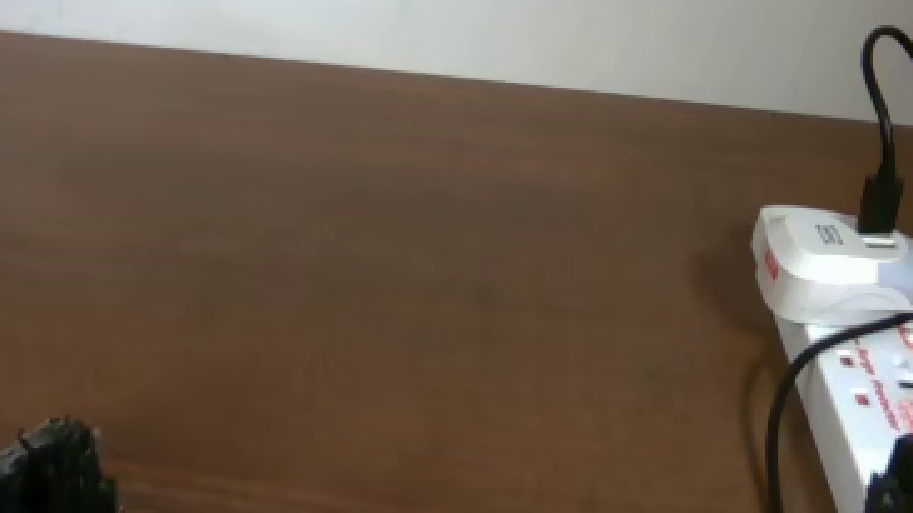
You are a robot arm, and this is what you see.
[INFO] end effector tip to the socket at (x=906, y=411) distance: 279 mm
